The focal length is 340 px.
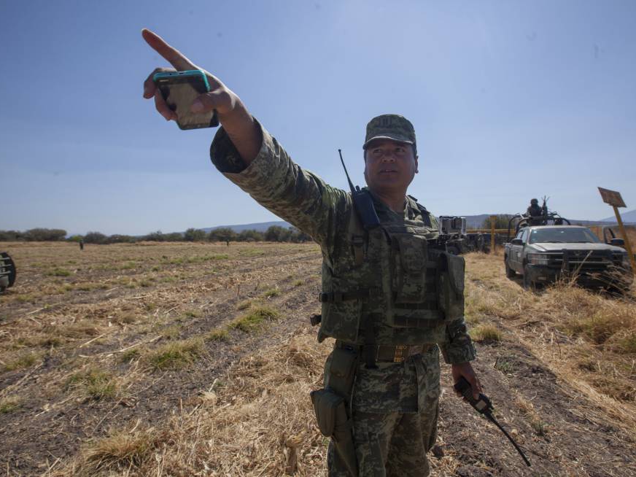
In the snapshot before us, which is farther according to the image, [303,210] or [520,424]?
[520,424]

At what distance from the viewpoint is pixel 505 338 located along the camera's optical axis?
523 cm

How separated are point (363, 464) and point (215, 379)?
9.85ft

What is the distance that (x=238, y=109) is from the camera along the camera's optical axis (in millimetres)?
1127

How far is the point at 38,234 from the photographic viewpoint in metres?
45.3

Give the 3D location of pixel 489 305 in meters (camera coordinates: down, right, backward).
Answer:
(1.37, 3.52, -6.92)

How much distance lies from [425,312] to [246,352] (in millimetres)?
3833

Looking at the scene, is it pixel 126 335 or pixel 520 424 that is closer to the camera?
pixel 520 424

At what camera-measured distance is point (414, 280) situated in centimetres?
160

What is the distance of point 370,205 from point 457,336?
1.07 metres

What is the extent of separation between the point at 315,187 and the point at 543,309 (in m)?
6.79

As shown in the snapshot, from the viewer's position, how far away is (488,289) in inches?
357

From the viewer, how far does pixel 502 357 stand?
4.57 metres

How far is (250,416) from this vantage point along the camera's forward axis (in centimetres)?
314

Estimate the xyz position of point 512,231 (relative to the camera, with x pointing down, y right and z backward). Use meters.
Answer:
(-0.41, 11.39, -19.71)

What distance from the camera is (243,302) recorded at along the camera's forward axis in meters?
7.68

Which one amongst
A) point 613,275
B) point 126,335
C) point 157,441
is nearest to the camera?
point 157,441

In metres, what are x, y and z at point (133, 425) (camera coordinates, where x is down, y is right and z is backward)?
(1.71, -1.68, -3.07)

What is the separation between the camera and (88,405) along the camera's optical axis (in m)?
3.48

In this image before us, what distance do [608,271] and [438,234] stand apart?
7.62 metres

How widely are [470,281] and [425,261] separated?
1006 cm

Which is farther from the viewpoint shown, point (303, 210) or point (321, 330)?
point (321, 330)

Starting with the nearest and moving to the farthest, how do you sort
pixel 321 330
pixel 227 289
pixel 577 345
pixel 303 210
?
1. pixel 303 210
2. pixel 321 330
3. pixel 577 345
4. pixel 227 289
